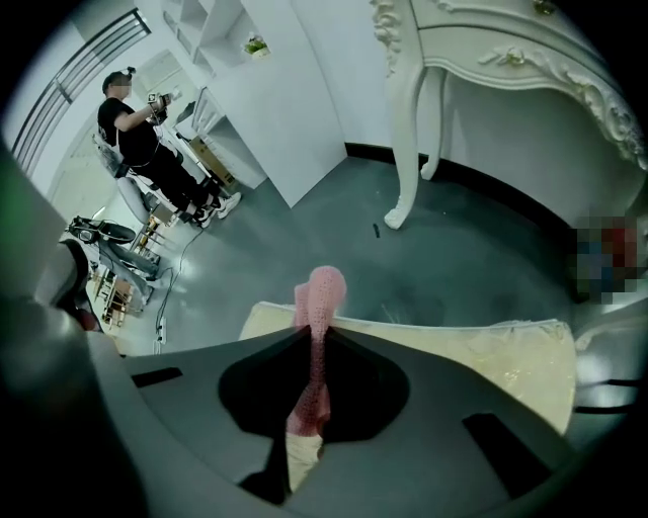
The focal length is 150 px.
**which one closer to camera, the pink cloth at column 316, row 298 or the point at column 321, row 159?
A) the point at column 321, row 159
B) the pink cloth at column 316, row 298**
B

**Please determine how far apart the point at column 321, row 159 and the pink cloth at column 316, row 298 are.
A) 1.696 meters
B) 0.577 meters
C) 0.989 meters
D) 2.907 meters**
C

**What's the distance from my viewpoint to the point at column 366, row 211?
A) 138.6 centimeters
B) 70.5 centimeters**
B

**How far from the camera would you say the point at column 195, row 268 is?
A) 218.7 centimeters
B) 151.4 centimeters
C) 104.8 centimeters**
C

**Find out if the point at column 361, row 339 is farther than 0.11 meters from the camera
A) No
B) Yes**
A

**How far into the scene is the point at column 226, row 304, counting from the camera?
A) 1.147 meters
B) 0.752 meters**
B

